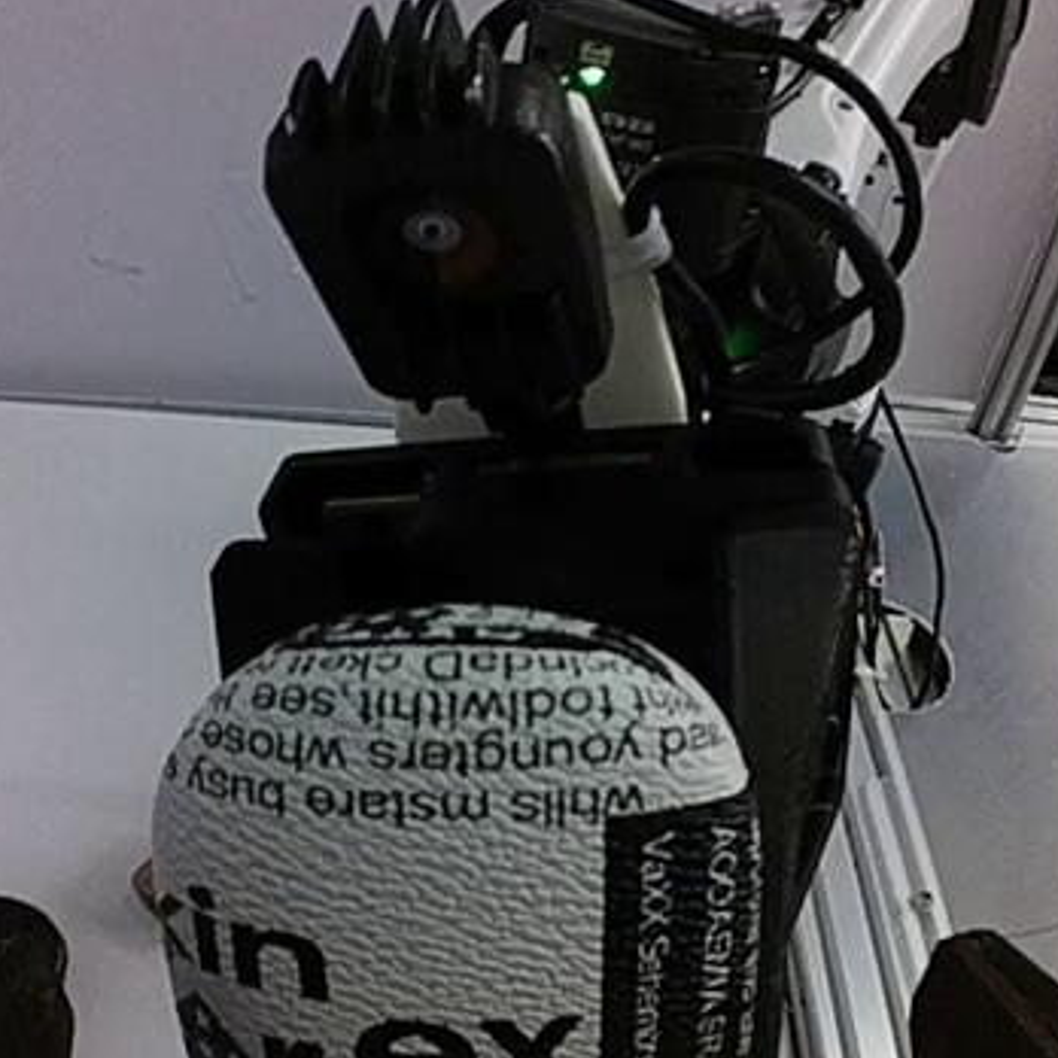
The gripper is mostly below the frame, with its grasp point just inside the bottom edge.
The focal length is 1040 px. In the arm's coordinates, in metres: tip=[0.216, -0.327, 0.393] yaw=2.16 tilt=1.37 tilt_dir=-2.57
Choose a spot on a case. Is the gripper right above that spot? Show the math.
Case: at (460, 962)
Spot straight below the gripper: (486, 1019)
Error right in the image ≈ -0.003 m
Error up in the image ≈ -0.001 m
Image right, in the arm's axes = (cos(yaw), sin(yaw)) = (cos(2.16), sin(2.16)) = (-0.556, 0.831)
Image up, in the arm's axes = (-sin(yaw), cos(yaw)) = (-0.831, -0.556)
Move = error right × image right + error up × image up = -0.003 × (-0.556, 0.831) + (-0.001) × (-0.831, -0.556) = (0.002, -0.002) m
Goal = tip + move = (0.216, -0.327) + (0.002, -0.002) = (0.218, -0.329) m
Distance to move = √(0.002² + (-0.002)²) = 0.003 m
Lined up (within 0.02 m)? 0.003 < 0.02, so yes
